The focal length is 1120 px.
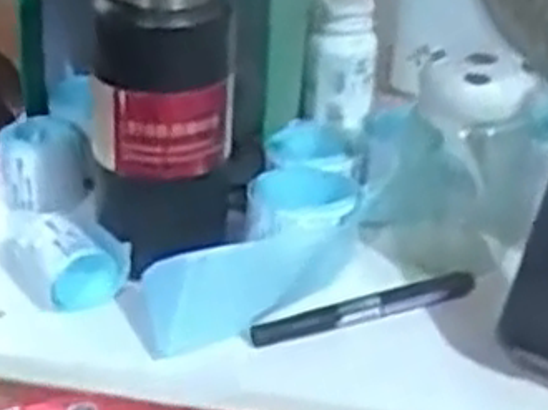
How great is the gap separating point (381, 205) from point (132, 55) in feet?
0.62

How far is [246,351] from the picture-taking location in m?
0.62

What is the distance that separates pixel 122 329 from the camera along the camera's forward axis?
0.65 metres

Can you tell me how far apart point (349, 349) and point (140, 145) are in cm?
16.5

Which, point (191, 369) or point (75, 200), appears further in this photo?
point (75, 200)

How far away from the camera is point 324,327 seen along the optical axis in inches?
25.31

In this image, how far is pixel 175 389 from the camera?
597 mm

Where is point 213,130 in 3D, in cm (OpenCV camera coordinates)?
(-3.5, -4.2, 63.7)

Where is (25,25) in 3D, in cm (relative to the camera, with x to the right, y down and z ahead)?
(-17.9, -13.0, 80.5)

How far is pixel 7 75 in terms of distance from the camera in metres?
1.66

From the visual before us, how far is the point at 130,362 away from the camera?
0.61 metres

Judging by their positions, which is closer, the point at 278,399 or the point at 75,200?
the point at 278,399

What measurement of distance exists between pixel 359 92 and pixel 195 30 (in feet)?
0.75

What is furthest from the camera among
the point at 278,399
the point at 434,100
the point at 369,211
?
the point at 369,211

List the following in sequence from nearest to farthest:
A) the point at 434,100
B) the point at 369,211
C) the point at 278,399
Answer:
1. the point at 278,399
2. the point at 434,100
3. the point at 369,211

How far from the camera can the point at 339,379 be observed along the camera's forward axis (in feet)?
1.99

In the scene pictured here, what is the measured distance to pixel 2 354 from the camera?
0.62m

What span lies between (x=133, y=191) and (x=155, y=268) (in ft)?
0.43

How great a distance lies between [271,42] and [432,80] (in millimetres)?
114

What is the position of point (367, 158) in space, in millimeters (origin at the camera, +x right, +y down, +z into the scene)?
(59, -29, 720)

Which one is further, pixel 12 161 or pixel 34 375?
pixel 12 161

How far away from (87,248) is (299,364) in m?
0.14

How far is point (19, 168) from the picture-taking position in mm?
726
